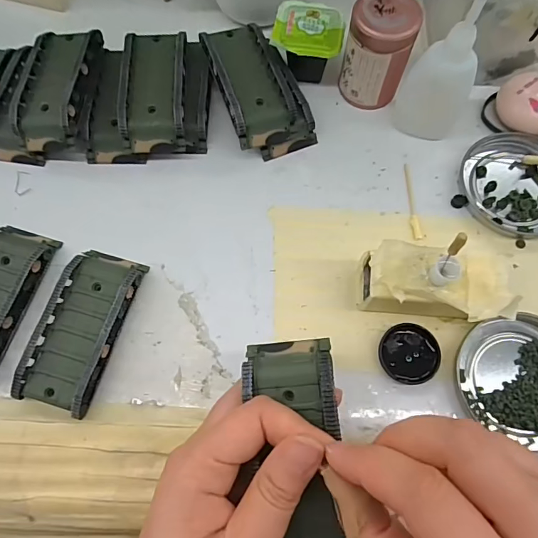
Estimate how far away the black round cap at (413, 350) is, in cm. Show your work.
Edges: (378, 353), (441, 353)
Real span ≈ 3.8 cm
Span in pixels = 441 - 378 = 63 px
Focal length ≈ 420 px
Depth = focal length * real span / span in pixels = 420 * 3.8 / 63 = 25.3 cm
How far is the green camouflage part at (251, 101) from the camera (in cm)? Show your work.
Edges: (237, 27), (285, 154)
Real span ≈ 9.9 cm
Span in pixels = sqrt((285 - 237)^2 + (154 - 27)^2) = 136 px
Depth = focal length * real span / span in pixels = 420 * 9.9 / 136 = 30.6 cm
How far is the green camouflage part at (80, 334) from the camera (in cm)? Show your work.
Edges: (110, 255), (45, 402)
Real span ≈ 9.8 cm
Span in pixels = sqrt((110 - 45)^2 + (402 - 255)^2) = 161 px
Depth = focal length * real span / span in pixels = 420 * 9.8 / 161 = 25.6 cm
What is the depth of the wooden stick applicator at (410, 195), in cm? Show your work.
Edges: (404, 165), (420, 240)
Real span ≈ 5.4 cm
Span in pixels = sqrt((420 - 404)^2 + (240 - 165)^2) = 77 px
Depth = focal length * real span / span in pixels = 420 * 5.4 / 77 = 29.5 cm
